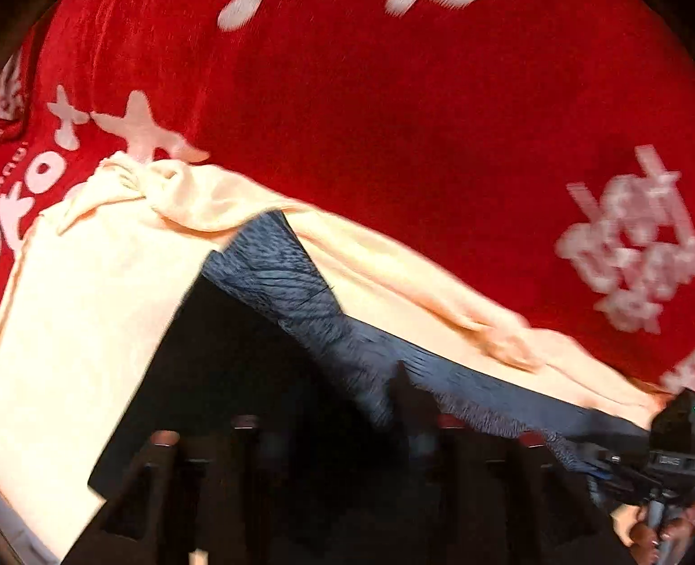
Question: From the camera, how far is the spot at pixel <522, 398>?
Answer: 19.8 centimetres from the camera.

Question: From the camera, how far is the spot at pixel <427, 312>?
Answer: 20.0 centimetres from the camera.

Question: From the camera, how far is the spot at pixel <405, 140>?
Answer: 14.7 centimetres from the camera.

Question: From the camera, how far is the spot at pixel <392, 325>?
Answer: 18.9 centimetres from the camera.

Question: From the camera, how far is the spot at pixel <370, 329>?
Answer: 18.1 centimetres from the camera.

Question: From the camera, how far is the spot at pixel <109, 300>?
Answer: 14.0 centimetres from the camera.

